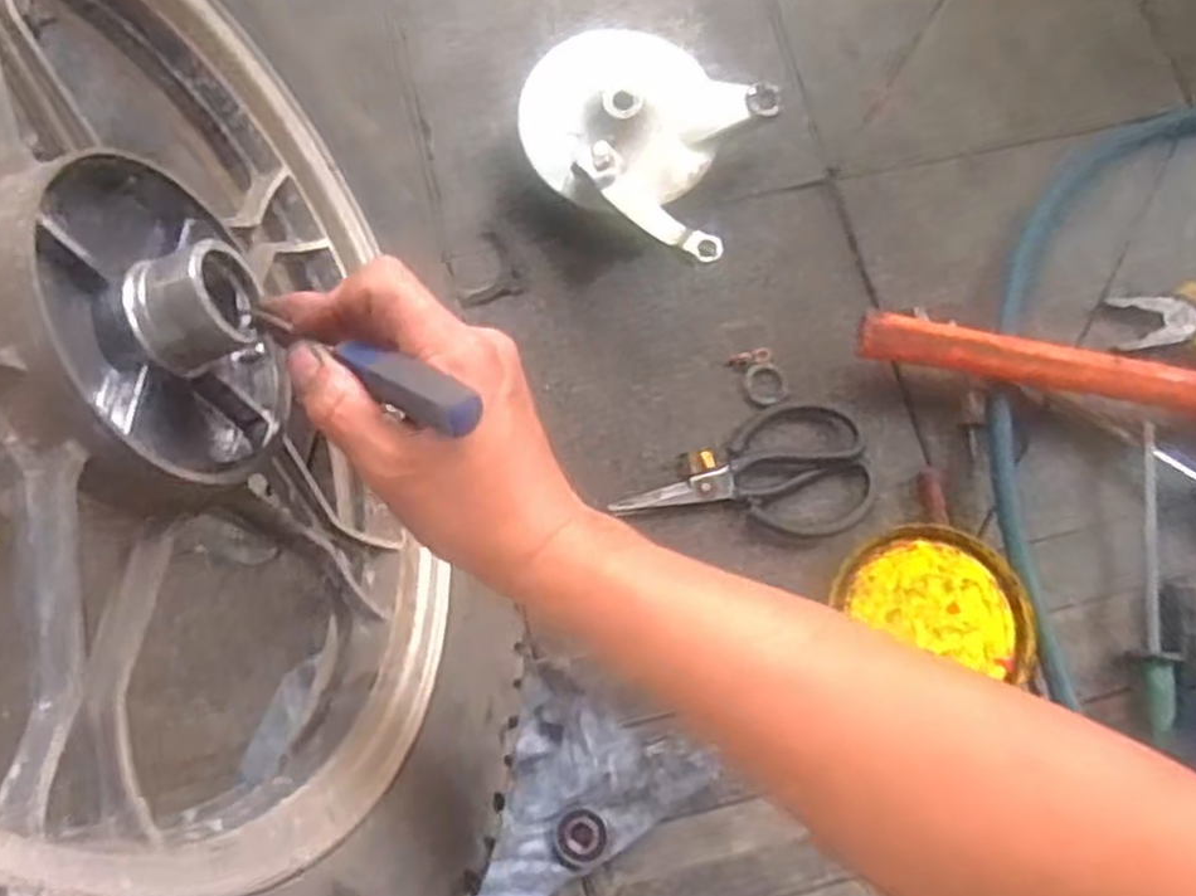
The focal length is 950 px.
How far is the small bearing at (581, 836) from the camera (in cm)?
58.6
